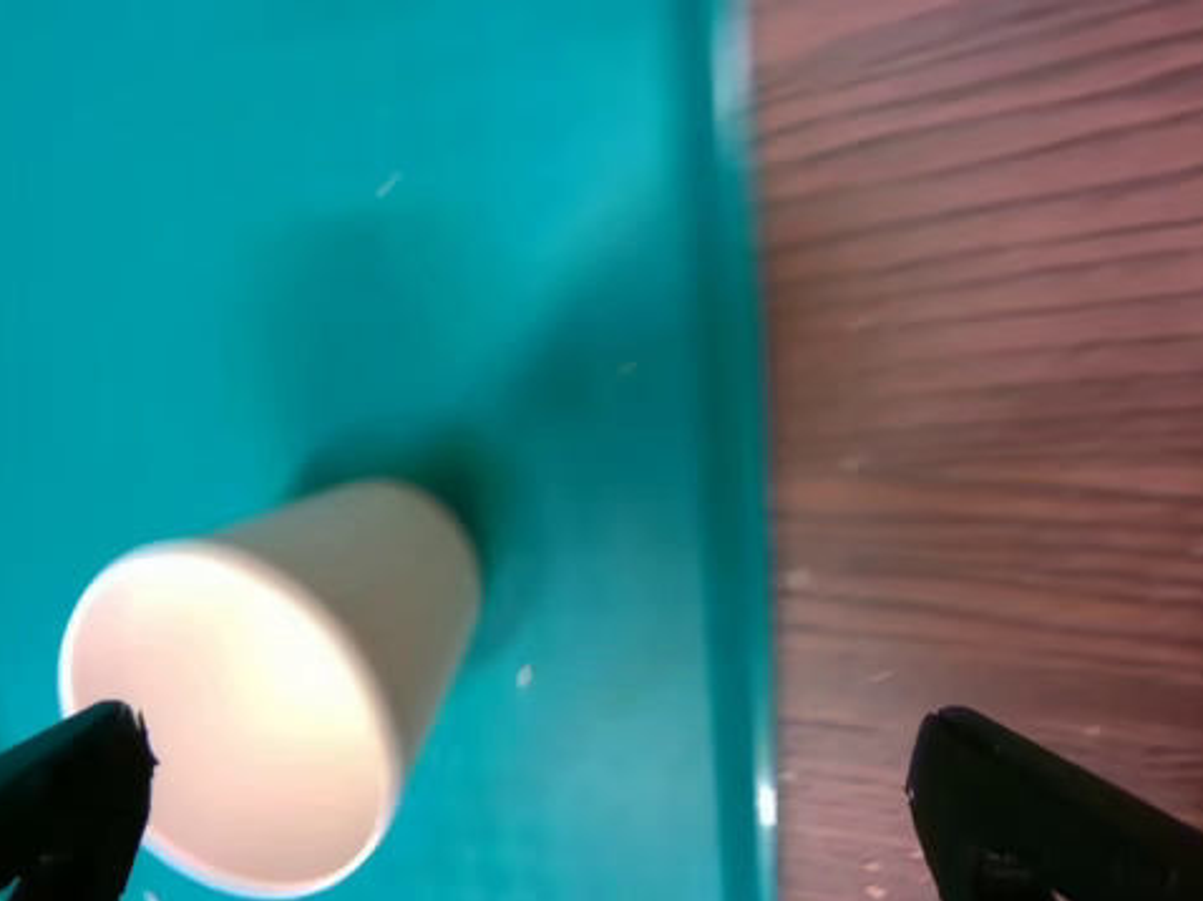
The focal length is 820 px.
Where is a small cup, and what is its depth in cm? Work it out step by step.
Position in the image: (230, 607)
Endpoints: (88, 589), (423, 735)
Apparent size = √((423 − 88)² + (735 − 589)²) = 365 px
Actual size ≈ 7.2 cm
Depth = focal length × actual size ÷ apparent size = 820 × 7.2 ÷ 365 = 16.2 cm
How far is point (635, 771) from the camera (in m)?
0.238
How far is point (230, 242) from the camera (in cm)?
23.0
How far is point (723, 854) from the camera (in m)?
0.236
